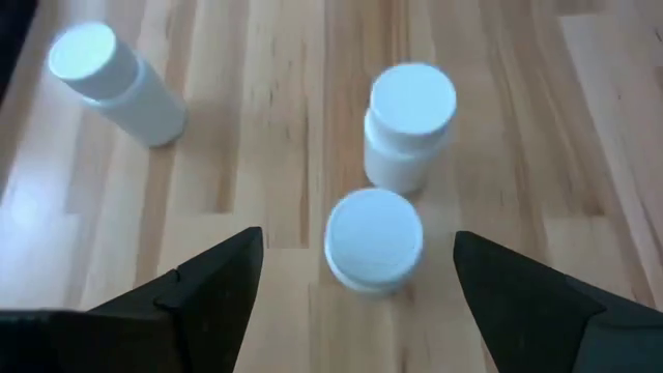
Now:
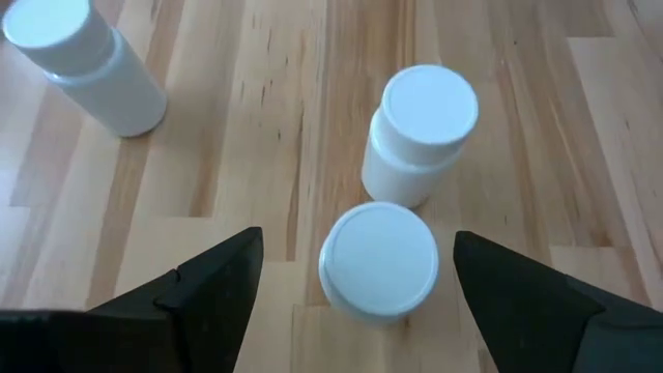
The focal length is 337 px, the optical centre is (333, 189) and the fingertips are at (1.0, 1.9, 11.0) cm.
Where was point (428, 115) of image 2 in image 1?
[411, 109]
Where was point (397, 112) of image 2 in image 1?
[383, 108]
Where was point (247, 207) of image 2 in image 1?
[262, 202]
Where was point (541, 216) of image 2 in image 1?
[534, 191]
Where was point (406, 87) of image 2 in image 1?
[390, 85]
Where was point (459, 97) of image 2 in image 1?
[438, 91]
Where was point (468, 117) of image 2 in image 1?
[448, 108]
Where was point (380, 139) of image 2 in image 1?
[372, 132]
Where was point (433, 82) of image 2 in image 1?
[413, 78]
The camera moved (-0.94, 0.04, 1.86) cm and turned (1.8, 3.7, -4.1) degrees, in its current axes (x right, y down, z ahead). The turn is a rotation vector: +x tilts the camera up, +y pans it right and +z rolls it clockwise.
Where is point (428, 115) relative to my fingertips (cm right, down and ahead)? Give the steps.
In image 1: (411, 109)
Lens distortion: small
Corrected for the turn = (411, 109) rotated by (-1.8, -3.7, 4.1) degrees = (393, 126)
Shift in x = 393 − 428 = -35 px
Pixels from centre = 393 − 333 = 60 px
Depth = (focal length × move right − pixels from centre × move ahead) / shift = (337 × (-0.94) − 60 × 1.86) / (-35) = (-316.78 − 111.6) / (-35) = -428.38 / (-35) = 12.2 cm
Right of the camera = (x − centre x) × depth / focal length = (428 − 333) × 12.2 / 337 = 3.4 cm
Down from the camera = (y − centre y) × depth / focal length = (115 − 189) × 12.2 / 337 = -2.7 cm
From the fingertips = (right, down, depth) − fingertips = (3.4, -2.7, 12.2) − (1.0, 1.9, 11.0) = (2.4, -4.6, 1.2) cm
Between the fingers? no
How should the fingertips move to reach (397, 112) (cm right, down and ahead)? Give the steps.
In image 1: (383, 108)
Lens distortion: small
Corrected for the turn = (383, 108) rotated by (-1.8, -3.7, 4.1) degrees = (366, 123)
Shift in x = 366 − 397 = -31 px
Pixels from centre = 366 − 333 = 33 px
Depth = (focal length × move right − pixels from centre × move ahead) / shift = (337 × (-0.94) − 33 × 1.86) / (-31) = (-316.78 − 61.38) / (-31) = -378.16 / (-31) = 12.2 cm
Right of the camera = (x − centre x) × depth / focal length = (397 − 333) × 12.2 / 337 = 2.3 cm
Down from the camera = (y − centre y) × depth / focal length = (112 − 189) × 12.2 / 337 = -2.8 cm
From the fingertips = (right, down, depth) − fingertips = (2.3, -2.8, 12.2) − (1.0, 1.9, 11.0) = (1.3, -4.7, 1.2) cm
Between the fingers? no
